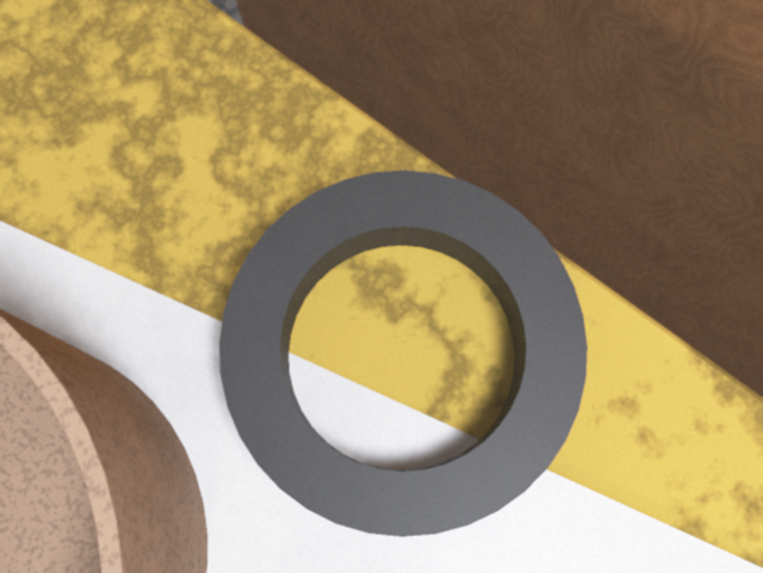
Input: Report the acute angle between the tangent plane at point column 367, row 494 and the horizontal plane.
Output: about 0 deg
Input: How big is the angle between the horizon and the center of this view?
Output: about 78 deg
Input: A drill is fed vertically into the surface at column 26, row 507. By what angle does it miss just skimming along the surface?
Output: about 90 deg
